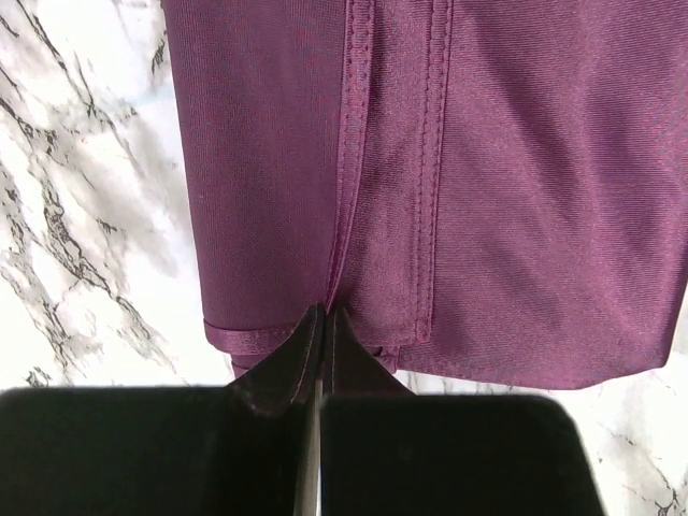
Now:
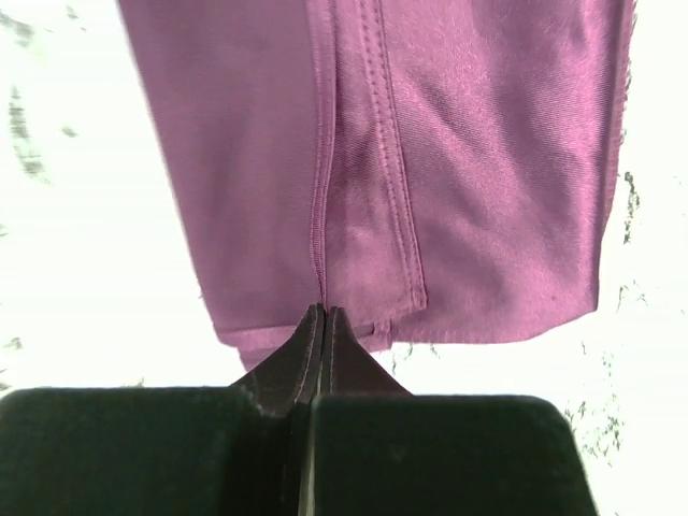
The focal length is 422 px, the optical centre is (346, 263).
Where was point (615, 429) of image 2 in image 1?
out of view
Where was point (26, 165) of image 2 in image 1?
[70, 270]
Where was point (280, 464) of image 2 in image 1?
on the gripper
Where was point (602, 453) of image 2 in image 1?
out of view
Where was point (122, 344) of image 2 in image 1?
hidden
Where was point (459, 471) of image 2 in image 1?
on the gripper
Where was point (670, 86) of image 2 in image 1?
out of view
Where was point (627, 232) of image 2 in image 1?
out of view
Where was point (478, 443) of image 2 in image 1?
on the gripper
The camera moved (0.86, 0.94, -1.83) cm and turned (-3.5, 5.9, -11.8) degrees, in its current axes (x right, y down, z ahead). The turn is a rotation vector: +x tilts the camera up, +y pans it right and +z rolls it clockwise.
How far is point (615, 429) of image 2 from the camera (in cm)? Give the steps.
Same point in image 1: out of view, so can't triangulate
Depth by eye ≈ 21.3 cm
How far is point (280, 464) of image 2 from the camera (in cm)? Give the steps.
Same point in image 1: it moves with the camera, so can't triangulate
Depth by eye ≈ 5.4 cm
